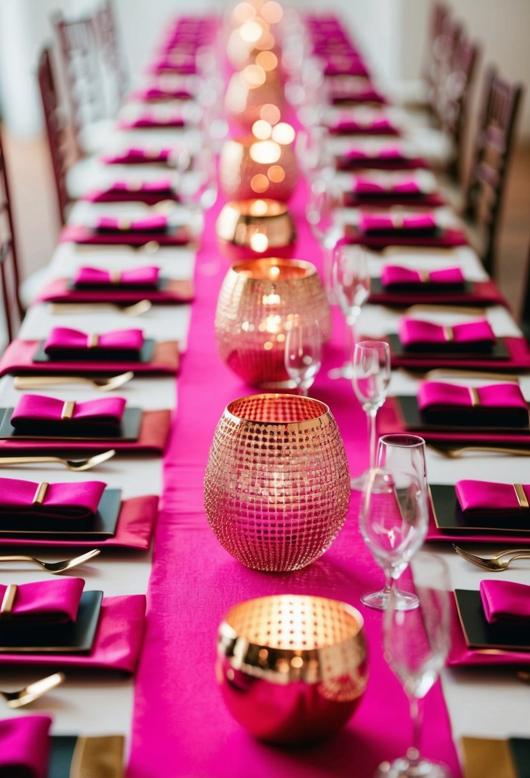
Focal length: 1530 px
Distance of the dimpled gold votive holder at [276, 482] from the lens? About 1.53 m from the camera.
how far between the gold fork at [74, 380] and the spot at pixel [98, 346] 0.08 m
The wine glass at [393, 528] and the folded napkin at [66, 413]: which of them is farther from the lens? That's the folded napkin.
